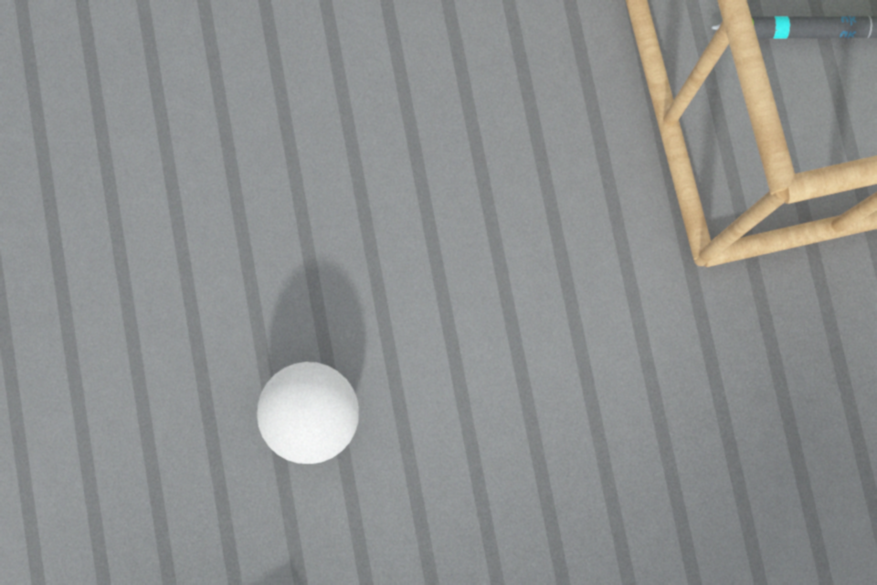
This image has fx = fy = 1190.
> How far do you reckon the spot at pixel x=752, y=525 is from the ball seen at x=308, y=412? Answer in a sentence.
The segment joining the spot at pixel x=752, y=525 and the ball seen at x=308, y=412 has a length of 16.3 centimetres.
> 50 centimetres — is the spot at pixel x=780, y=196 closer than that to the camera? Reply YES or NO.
YES.
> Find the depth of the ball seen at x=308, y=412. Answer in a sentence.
The camera sees the ball seen at x=308, y=412 at a depth of 39.6 centimetres.
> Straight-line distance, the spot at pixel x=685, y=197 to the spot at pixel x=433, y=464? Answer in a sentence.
The spot at pixel x=685, y=197 and the spot at pixel x=433, y=464 sit about 13.3 centimetres from each other.
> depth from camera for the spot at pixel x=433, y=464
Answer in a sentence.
From the viewpoint of this photo, the spot at pixel x=433, y=464 is 42.8 centimetres away.
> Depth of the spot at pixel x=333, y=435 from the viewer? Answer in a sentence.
The distance from the camera to the spot at pixel x=333, y=435 is 40.1 centimetres.
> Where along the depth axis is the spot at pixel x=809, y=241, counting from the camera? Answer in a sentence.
The camera depth at the spot at pixel x=809, y=241 is 43.3 centimetres.
